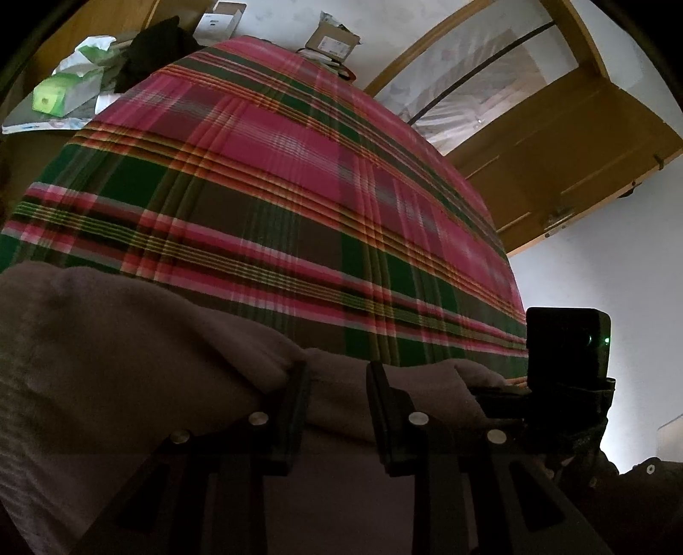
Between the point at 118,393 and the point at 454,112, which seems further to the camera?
the point at 454,112

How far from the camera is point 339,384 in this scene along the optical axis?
5.30 inches

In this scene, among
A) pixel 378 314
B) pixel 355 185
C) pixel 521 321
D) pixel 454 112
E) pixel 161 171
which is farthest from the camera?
pixel 454 112

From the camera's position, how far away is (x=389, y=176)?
0.983 feet

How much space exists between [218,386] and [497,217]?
4.745 ft

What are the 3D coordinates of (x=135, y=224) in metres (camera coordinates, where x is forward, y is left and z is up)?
(0.109, 0.110, 0.042)

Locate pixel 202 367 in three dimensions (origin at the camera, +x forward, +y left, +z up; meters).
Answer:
(0.105, 0.060, -0.030)

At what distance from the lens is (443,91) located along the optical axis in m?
1.212

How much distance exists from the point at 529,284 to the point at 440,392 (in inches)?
54.89

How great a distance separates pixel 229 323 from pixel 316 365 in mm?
50

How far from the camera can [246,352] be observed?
0.363 ft

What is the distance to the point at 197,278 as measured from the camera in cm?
12.4

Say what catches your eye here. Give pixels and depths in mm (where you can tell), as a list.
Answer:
- green tissue box (52,96)
- wooden door (553,149)
- grey garment (129,342): 88 mm

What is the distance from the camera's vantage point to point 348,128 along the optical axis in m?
0.295

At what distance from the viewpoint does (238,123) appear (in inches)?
7.13

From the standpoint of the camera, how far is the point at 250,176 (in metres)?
0.169

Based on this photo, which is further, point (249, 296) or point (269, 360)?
point (249, 296)

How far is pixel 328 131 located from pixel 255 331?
25.3cm
